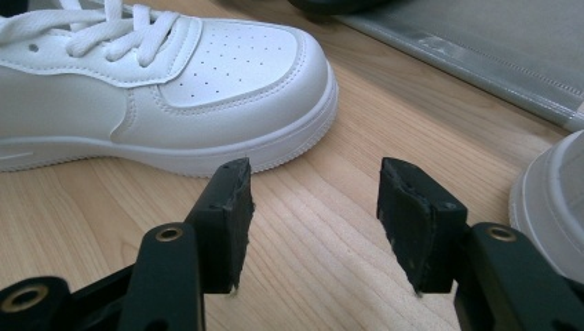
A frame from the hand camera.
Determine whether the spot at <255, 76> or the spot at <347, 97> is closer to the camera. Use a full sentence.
In the comparison between the spot at <255, 76> and the spot at <347, 97>, the closer to the camera is the spot at <255, 76>.
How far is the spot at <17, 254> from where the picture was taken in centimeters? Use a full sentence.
The camera is separated from the spot at <17, 254> by 18.1 centimeters.
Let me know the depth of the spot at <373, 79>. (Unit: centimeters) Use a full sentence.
From where the picture was taken, the spot at <373, 79> is about 22.0 centimeters away.
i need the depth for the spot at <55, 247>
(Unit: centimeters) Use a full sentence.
The distance from the camera to the spot at <55, 247> is 18.0 centimeters.
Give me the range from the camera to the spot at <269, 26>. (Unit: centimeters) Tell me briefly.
The depth of the spot at <269, 26> is 17.8 centimeters.
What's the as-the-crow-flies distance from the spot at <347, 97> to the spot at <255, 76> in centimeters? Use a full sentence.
The distance of the spot at <347, 97> from the spot at <255, 76> is about 8.3 centimeters.
